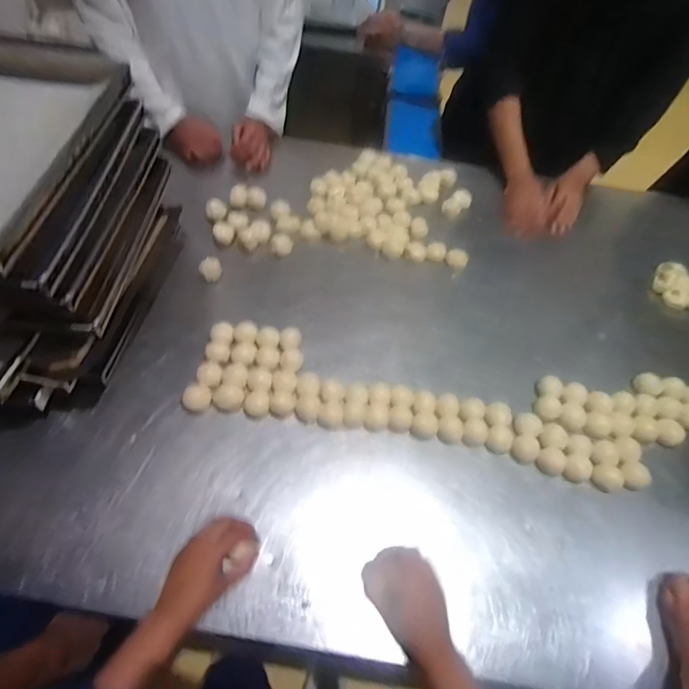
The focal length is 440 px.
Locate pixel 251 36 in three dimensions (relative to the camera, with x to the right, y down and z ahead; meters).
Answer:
(-0.211, -0.702, 1.001)

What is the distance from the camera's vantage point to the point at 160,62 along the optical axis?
984 mm

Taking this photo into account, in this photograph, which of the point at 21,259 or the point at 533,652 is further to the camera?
the point at 533,652

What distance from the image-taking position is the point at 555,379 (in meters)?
0.752

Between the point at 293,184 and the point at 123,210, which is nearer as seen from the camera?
the point at 123,210

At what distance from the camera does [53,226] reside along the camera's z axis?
50.0 cm

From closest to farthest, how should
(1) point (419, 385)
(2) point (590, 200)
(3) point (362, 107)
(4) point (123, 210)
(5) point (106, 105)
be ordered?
1. (5) point (106, 105)
2. (4) point (123, 210)
3. (1) point (419, 385)
4. (2) point (590, 200)
5. (3) point (362, 107)

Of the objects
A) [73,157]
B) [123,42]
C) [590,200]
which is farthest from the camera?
[590,200]

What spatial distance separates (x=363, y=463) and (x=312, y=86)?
4.270ft

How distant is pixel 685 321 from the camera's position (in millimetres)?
878

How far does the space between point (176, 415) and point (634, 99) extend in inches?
45.21

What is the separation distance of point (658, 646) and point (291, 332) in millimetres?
673

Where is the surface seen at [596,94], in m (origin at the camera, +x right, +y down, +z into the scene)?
(0.575, -0.572, 1.002)

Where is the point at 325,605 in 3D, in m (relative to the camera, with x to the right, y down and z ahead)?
(-0.024, 0.338, 0.568)

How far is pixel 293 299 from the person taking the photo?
2.850 ft

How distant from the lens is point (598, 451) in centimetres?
69.8

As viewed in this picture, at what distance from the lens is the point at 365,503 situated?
2.125 feet

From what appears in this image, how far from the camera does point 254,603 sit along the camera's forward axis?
56.3 centimetres

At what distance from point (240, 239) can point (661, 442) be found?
0.826m

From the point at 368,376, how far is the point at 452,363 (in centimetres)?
16.5

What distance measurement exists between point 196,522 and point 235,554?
7.7 centimetres

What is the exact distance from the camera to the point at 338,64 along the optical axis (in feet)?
4.706
